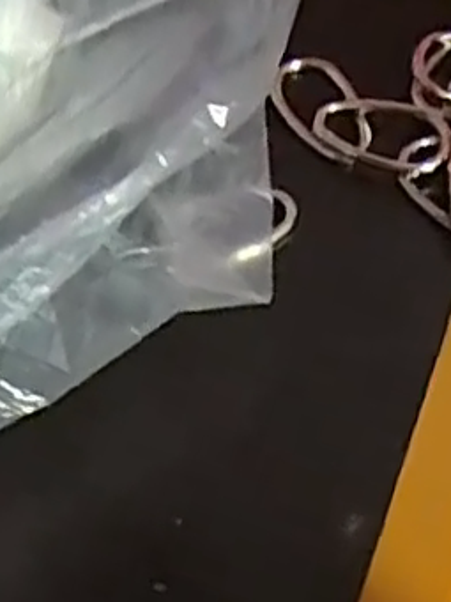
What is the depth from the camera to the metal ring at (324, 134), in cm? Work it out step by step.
Edges: (286, 62), (360, 156)
Actual span across the line of sight ≈ 3.0 cm
Span in pixels = √((360 - 286)² + (156 - 62)²) = 120 px
Focal length ≈ 1070 px
Distance = focal length × actual span / span in pixels = 1070 × 3.0 / 120 = 26.8 cm
